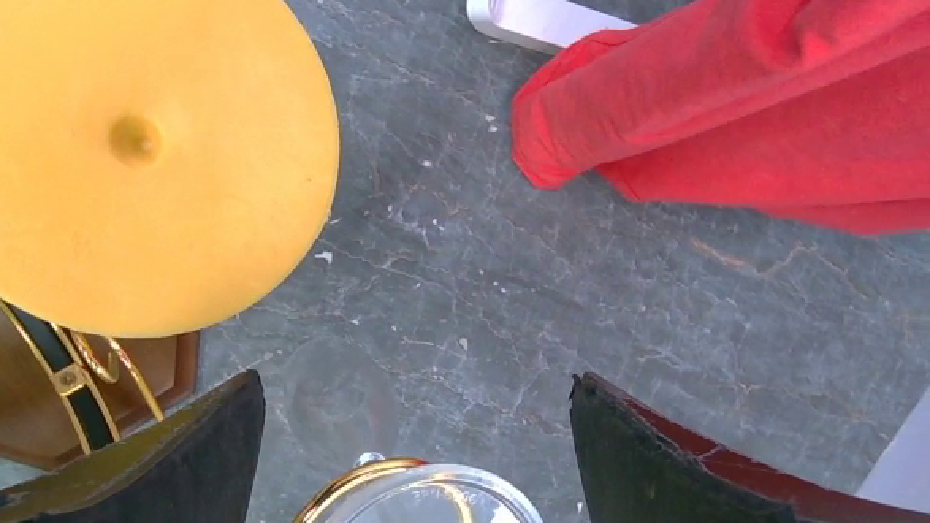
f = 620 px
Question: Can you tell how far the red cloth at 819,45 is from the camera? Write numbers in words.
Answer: eighteen centimetres

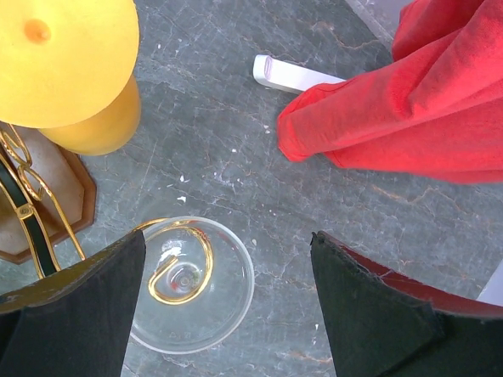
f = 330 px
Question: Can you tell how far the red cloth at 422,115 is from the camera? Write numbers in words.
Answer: twenty centimetres

